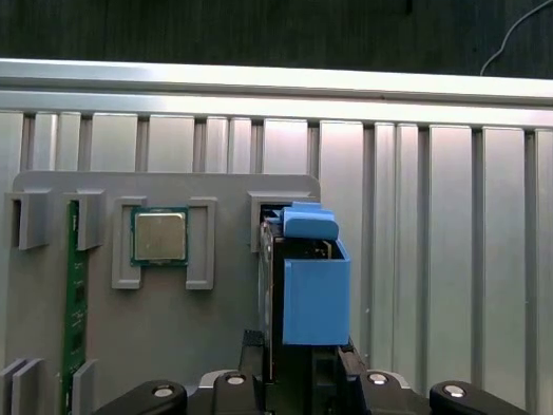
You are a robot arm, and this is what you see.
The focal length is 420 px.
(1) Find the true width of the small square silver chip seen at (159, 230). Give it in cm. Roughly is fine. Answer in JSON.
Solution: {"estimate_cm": 3}
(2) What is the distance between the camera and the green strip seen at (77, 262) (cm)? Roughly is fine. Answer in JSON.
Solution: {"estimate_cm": 26}
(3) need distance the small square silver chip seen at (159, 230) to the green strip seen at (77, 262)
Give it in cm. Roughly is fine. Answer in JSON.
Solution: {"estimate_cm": 5}
